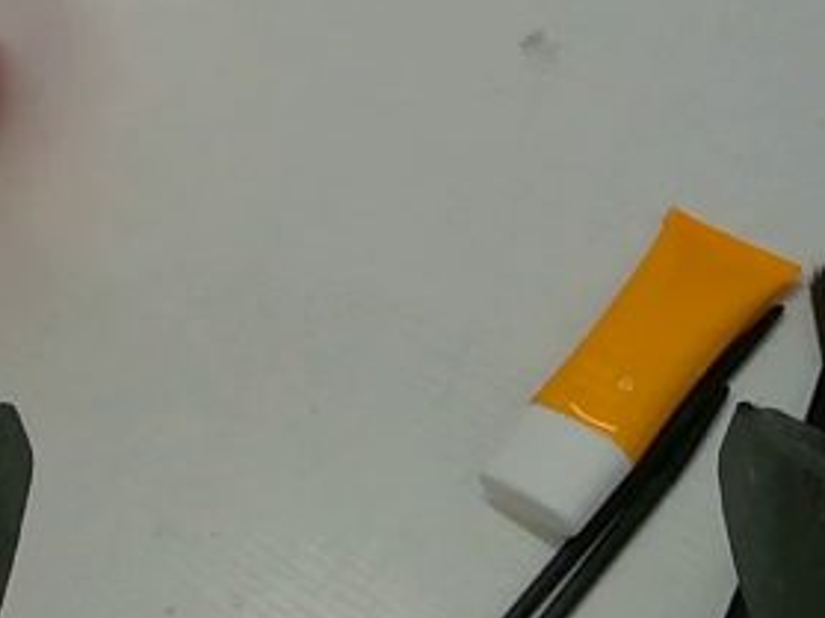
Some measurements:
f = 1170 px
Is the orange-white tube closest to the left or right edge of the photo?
right

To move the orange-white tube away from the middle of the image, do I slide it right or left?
right

